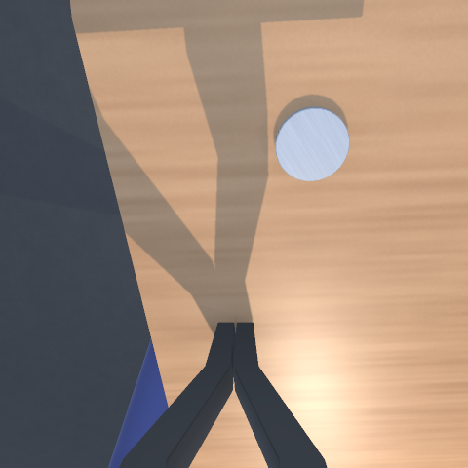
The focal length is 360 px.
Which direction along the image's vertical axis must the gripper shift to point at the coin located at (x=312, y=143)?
Up
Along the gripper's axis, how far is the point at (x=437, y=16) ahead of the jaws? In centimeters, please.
~0.5 centimetres
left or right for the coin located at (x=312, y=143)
Right
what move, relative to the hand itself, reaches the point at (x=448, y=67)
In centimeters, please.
5.2 centimetres to the right, 8.4 centimetres up, 0.5 centimetres forward
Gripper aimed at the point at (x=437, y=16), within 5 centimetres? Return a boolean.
False
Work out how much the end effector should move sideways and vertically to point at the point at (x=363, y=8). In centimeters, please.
3.1 centimetres to the right, 9.6 centimetres up
